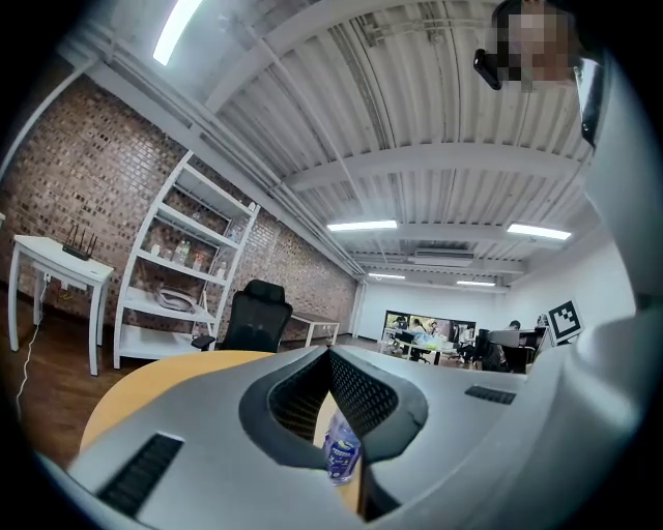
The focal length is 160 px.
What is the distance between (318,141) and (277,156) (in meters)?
0.670

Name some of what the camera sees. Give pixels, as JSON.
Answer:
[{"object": "bottle", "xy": [342, 450]}]

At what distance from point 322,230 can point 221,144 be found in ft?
6.778

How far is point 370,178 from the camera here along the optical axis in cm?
192.9

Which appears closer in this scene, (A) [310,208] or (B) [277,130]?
(B) [277,130]

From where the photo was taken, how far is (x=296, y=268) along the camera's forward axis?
2.978m

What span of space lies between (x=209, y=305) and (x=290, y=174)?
213.5 cm

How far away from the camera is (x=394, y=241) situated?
11.178 feet

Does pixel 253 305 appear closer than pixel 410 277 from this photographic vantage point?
Yes

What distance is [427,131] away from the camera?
3.641 feet

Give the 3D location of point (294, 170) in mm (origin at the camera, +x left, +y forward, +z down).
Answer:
(503, 2057, -1390)

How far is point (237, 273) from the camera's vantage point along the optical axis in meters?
1.962

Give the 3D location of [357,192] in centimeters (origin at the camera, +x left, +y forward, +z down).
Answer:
(-35.0, 179.4, -89.6)

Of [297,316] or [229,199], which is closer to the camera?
[229,199]

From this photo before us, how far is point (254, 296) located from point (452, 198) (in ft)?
8.721

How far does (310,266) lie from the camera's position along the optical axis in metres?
3.341

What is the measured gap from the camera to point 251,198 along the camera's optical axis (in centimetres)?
201.1

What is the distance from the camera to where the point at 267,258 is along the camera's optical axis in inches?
94.09
